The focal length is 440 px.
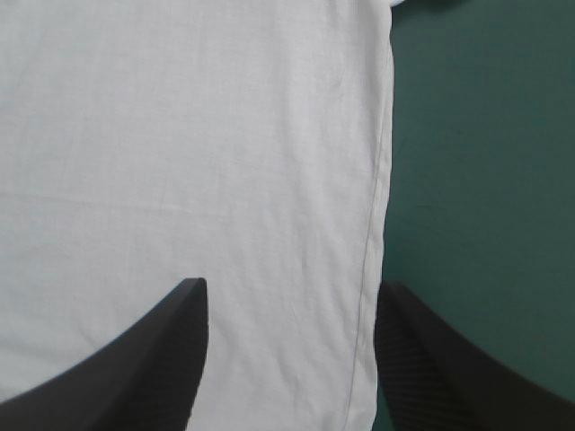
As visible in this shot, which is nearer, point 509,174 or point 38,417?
point 38,417

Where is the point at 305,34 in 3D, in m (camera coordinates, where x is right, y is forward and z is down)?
(0.014, 0.314, -0.113)

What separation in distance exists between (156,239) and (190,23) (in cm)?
16.4

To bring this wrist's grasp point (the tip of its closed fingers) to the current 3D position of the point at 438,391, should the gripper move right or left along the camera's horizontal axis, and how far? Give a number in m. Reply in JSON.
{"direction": "right", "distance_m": 0.025}

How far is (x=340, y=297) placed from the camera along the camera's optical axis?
0.299m

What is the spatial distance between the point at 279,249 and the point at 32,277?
0.640ft

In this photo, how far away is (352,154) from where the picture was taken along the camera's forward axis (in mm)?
307

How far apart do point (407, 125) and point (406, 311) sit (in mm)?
229

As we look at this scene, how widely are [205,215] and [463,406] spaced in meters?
0.265

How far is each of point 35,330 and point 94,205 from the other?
0.338 feet

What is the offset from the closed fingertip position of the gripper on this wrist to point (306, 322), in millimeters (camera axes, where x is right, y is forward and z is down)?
(13, 179, 55)

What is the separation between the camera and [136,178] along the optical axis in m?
0.330

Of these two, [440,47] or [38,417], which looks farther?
[440,47]

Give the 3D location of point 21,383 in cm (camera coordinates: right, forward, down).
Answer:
(-19.7, 33.2, 14.1)

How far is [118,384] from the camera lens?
71 mm

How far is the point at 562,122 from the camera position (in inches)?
11.42

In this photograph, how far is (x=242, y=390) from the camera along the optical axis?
307 millimetres

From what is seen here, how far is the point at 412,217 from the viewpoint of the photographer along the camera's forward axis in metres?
0.300

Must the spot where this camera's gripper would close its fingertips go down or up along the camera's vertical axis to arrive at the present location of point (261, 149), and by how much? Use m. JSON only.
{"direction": "up", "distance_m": 0.064}

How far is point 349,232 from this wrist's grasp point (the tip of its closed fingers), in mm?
184

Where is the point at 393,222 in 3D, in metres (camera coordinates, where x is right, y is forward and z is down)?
(0.073, 0.302, 0.019)

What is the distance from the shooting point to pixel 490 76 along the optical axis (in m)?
0.301

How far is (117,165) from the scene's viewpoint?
1.102 feet

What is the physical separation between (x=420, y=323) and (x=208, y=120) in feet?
0.841

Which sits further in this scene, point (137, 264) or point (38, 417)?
point (137, 264)
